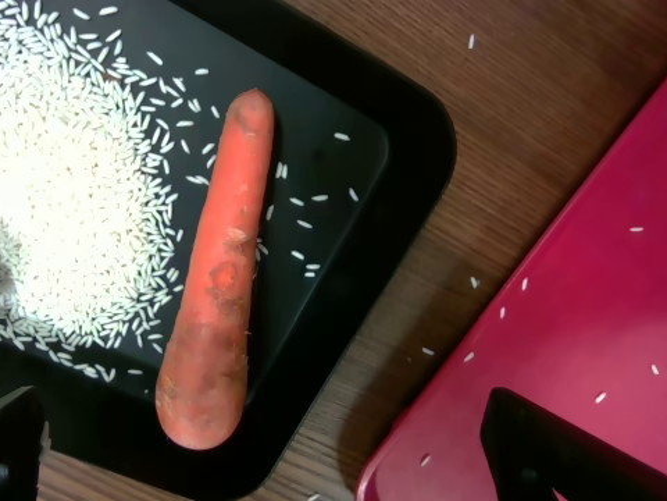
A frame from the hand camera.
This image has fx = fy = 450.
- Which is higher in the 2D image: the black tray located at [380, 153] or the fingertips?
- The black tray located at [380, 153] is higher in the 2D image.
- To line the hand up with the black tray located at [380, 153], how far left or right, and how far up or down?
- Slide 5 centimeters to the right and 2 centimeters up.
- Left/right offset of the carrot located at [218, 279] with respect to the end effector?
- It's 2 centimeters to the left.
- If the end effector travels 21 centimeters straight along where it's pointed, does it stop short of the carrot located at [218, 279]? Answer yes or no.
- no
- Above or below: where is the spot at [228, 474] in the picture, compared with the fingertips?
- The spot at [228, 474] appears below the fingertips in the picture.
